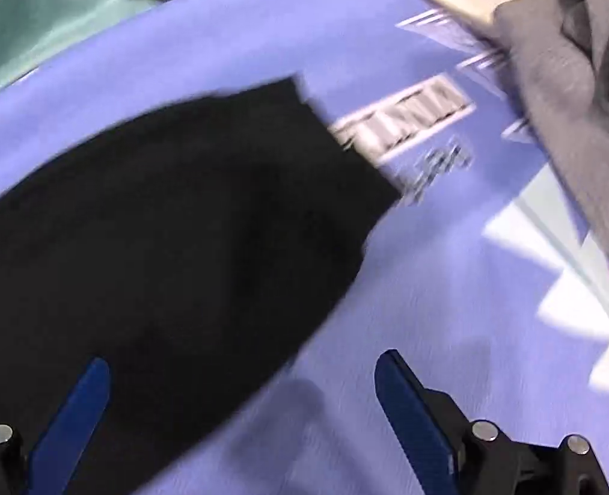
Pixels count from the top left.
pixel (26,297) observed depth	0.126 meters
sensor-to-pixel (188,123) distance	0.166 meters
Distance (pixel (105,45), pixel (214,117))	0.108 meters
extra depth of pixel (214,117) over pixel (160,301)	0.032 meters
lens-to-pixel (105,45) distance	0.188 meters
deeper of pixel (483,252) and pixel (162,5)	pixel (162,5)
real distance pixel (162,5) to pixel (26,297)	0.216 meters
est. distance pixel (160,301) to pixel (483,252)	0.153 meters
